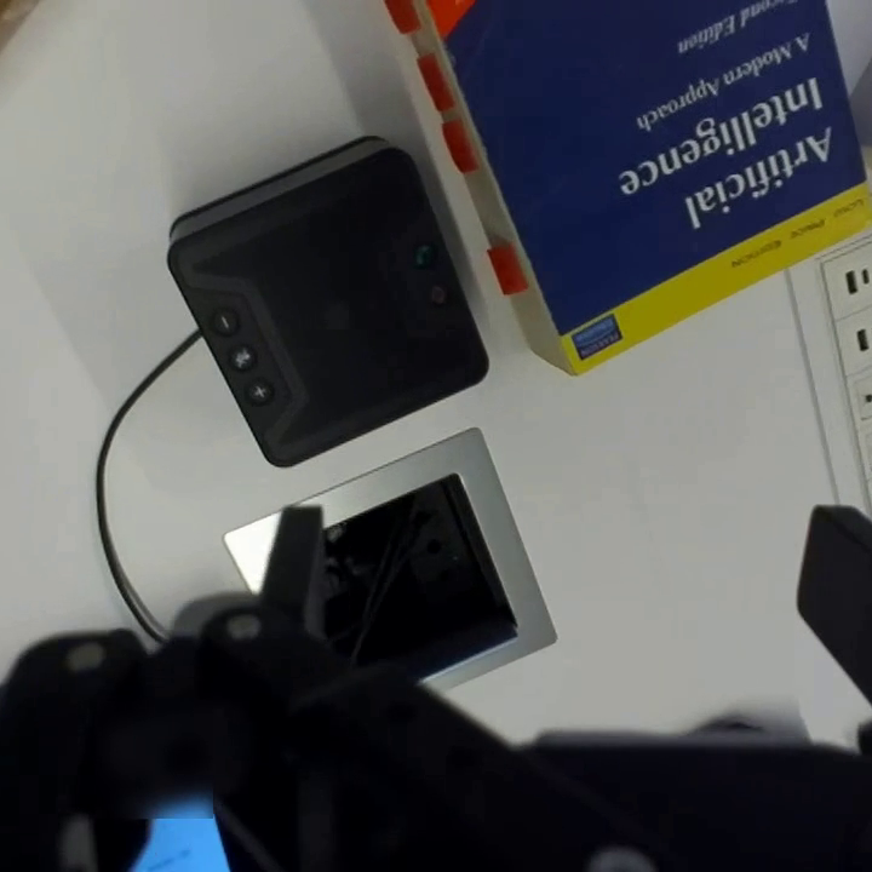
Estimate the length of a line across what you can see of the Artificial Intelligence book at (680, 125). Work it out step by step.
Actual size: about 19.1 cm
Opposite edges: (474, 195), (841, 71)
Size in the image = sqrt((841 - 474)^2 + (195 - 71)^2) = 387 px
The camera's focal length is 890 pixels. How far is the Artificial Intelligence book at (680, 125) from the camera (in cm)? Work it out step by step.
Distance from the camera = focal length * actual size / size in the image = 890 * 19.1 / 387 = 43.9 cm
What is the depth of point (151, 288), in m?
0.461
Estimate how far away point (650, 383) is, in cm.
53.4
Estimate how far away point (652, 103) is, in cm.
43.1
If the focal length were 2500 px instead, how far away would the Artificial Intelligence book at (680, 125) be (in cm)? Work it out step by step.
Distance from the camera = focal length * actual size / size in the image = 2500 * 19.1 / 387 = 123.4 cm
